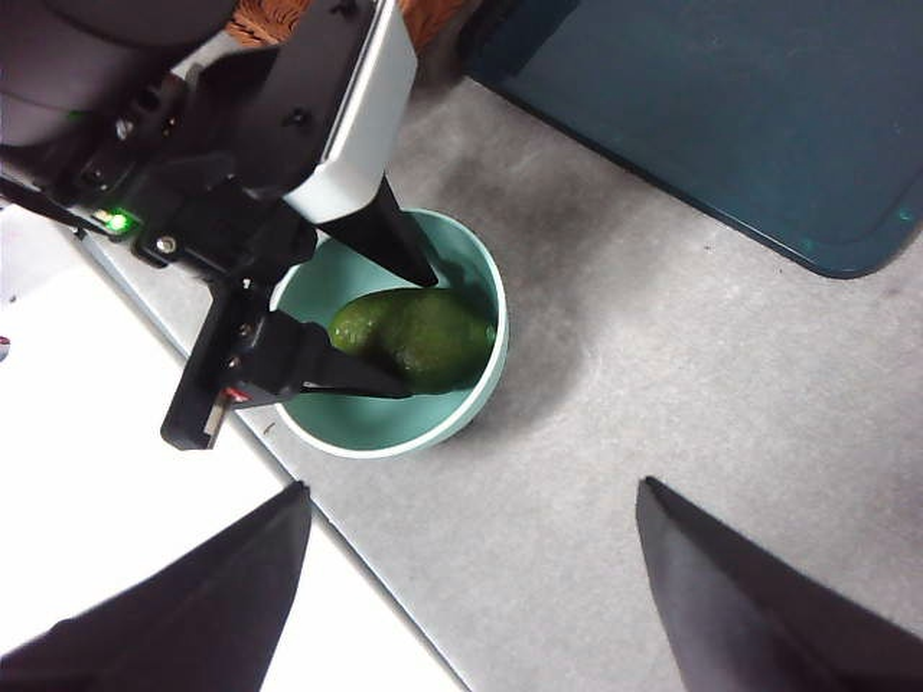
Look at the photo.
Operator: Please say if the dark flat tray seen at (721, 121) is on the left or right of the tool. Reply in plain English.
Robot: To grasp the dark flat tray seen at (721, 121), the jaws have to slide right.
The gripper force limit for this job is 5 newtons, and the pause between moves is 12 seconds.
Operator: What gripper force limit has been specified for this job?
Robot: 5 newtons
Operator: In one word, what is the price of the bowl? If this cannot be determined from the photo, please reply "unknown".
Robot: Unknown
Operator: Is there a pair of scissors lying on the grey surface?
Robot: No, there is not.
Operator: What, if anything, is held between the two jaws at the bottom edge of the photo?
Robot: Nothing; the jaws are empty.
